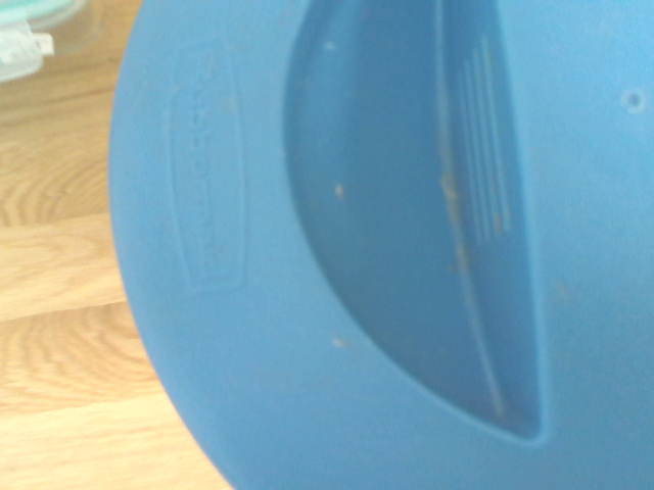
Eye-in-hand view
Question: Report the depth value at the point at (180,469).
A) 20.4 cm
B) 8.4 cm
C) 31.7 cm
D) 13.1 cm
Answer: C) 31.7 cm

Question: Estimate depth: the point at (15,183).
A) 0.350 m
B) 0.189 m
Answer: A) 0.350 m

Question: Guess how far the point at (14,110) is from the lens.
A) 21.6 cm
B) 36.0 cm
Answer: B) 36.0 cm

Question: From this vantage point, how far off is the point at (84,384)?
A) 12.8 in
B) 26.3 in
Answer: A) 12.8 in

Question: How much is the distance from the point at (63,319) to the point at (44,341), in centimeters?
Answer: 1.5 cm

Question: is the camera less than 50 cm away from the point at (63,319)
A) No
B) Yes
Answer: B) Yes

